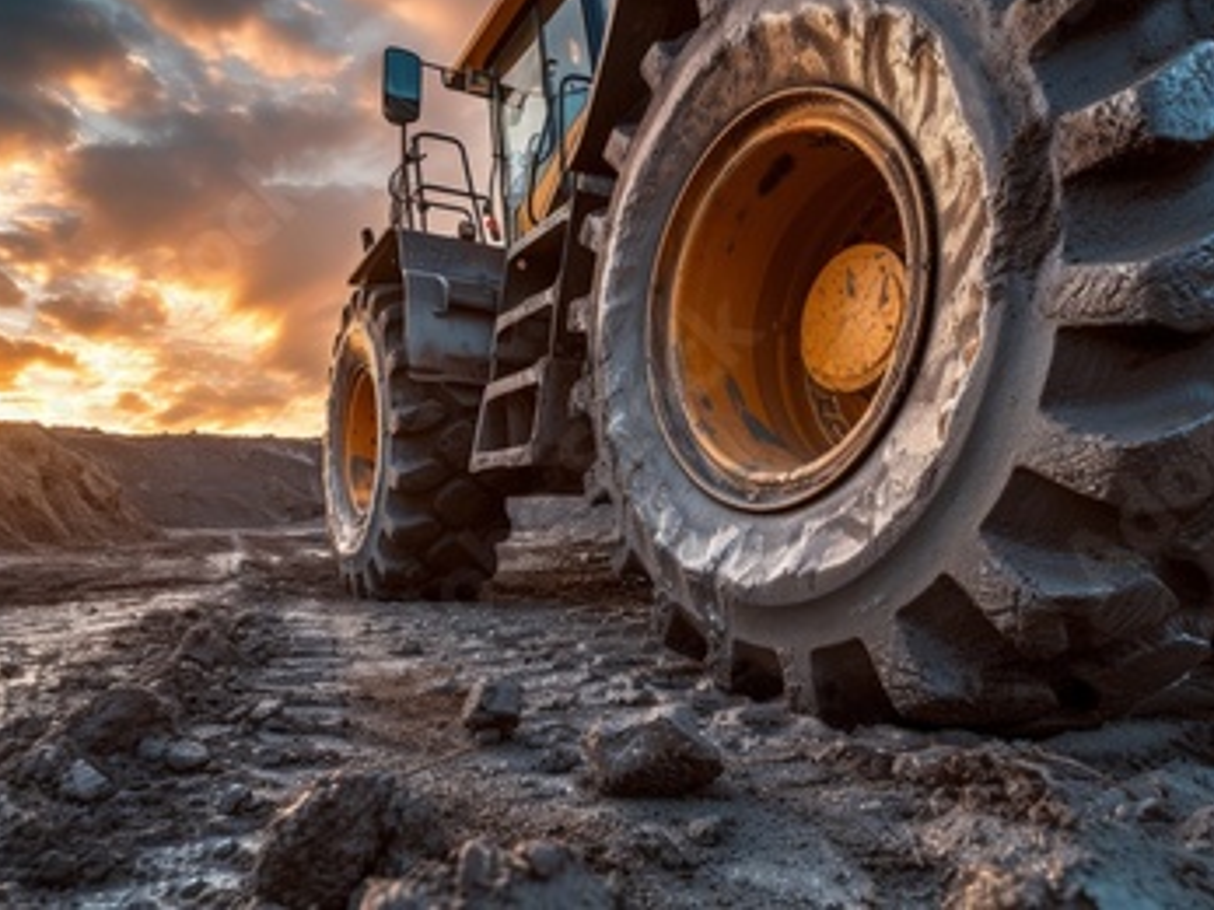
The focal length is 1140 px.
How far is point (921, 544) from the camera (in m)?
1.910
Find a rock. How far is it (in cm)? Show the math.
Pixel: (652, 757)
Edge pixels: (586, 757), (722, 757)
Apparent size = 722 − 586 = 136 px
Actual size ≈ 20.2 cm
Distance = focal length × actual size ÷ apparent size = 1140 × 20.2 ÷ 136 = 169.3 cm
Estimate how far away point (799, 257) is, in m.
2.805
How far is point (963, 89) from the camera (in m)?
1.967
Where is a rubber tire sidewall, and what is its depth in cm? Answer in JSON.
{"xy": [960, 341], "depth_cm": 193.9}
